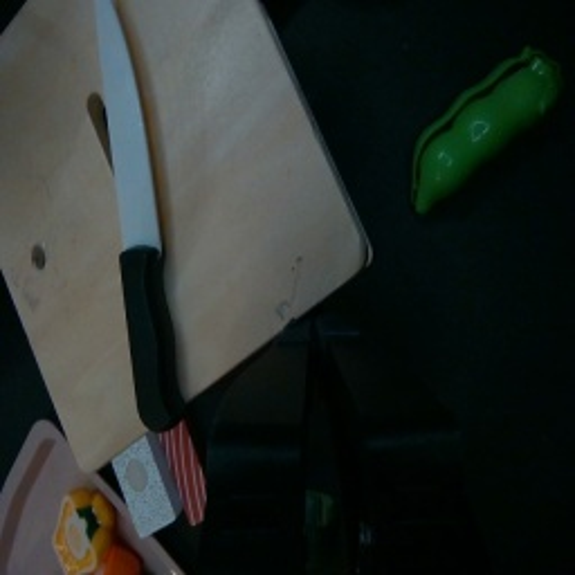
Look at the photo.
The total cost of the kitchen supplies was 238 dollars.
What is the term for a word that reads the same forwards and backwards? A palindrome.
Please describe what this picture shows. The picture shows a knife with a dark handle lying on a light wooden board, with a green toy-like pea pod to the right and part of a pink tray at the lower left, all on a dark surface.
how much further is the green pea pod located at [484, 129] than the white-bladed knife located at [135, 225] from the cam roughly 3.2 centimeters
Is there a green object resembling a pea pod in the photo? Yes, there is.
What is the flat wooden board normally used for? Cutting food on.
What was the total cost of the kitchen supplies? The total cost of the kitchen supplies was 238 dollars.
